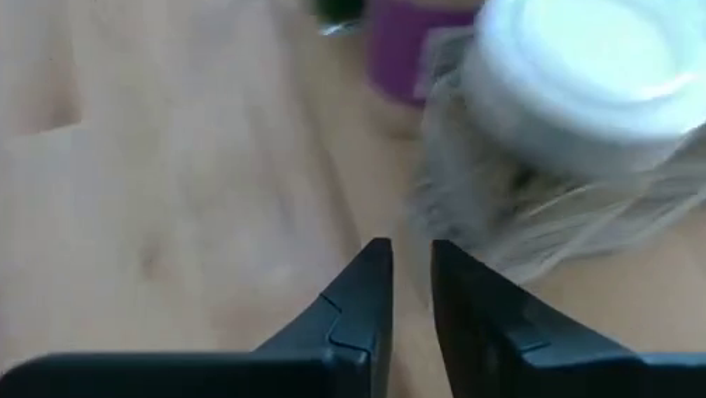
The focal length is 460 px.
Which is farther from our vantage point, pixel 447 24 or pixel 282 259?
pixel 282 259

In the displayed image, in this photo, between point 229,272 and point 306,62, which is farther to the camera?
point 306,62

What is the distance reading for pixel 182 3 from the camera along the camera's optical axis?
0.30m

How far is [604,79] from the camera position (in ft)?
0.28

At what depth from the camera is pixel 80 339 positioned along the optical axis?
197mm

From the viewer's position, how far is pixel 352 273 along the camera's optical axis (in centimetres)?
8.5

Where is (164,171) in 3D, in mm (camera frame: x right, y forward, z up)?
(-97, 238, 14)

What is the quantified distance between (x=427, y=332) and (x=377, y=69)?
11.0cm

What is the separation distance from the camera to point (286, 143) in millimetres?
250

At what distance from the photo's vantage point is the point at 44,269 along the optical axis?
0.21m

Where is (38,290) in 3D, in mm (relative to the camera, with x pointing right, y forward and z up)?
(-139, 206, -40)

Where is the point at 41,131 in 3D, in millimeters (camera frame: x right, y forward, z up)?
(-167, 246, 37)

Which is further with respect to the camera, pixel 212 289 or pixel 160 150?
pixel 160 150

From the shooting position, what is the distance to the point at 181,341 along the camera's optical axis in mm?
199

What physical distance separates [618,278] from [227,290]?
17.0cm

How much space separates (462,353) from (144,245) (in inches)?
7.14

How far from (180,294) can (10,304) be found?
0.07 meters

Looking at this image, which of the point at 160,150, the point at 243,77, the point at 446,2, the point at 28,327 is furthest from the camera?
the point at 243,77

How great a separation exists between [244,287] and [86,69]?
16.9cm

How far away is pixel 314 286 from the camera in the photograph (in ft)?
0.70

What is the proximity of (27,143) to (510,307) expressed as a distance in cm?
26.4

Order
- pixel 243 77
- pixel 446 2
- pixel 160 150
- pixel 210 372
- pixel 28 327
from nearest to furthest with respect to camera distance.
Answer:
pixel 210 372 → pixel 446 2 → pixel 28 327 → pixel 160 150 → pixel 243 77

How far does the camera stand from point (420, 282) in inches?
7.94
